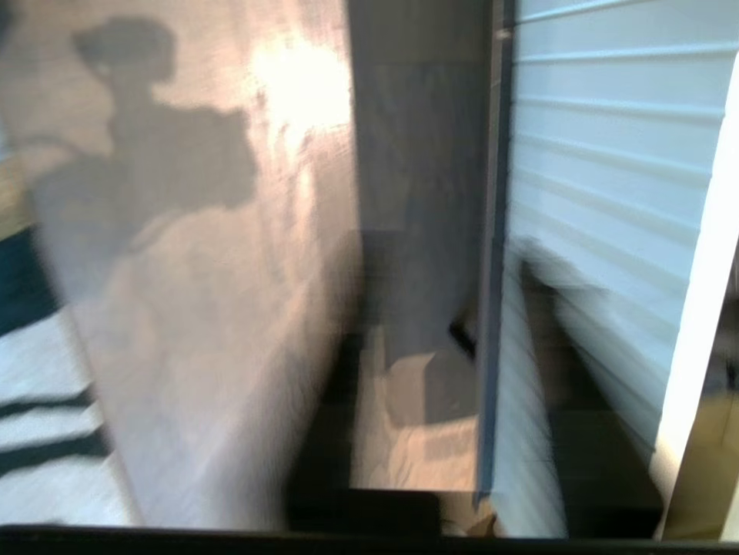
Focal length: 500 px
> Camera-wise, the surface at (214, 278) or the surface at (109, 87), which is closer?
The closer one is the surface at (109, 87).
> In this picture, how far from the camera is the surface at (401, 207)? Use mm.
Approximately 586mm.
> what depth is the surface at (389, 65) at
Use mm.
528mm.
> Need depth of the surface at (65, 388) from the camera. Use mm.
Maybe 578mm.
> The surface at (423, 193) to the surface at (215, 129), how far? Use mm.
About 236mm, straight-line.
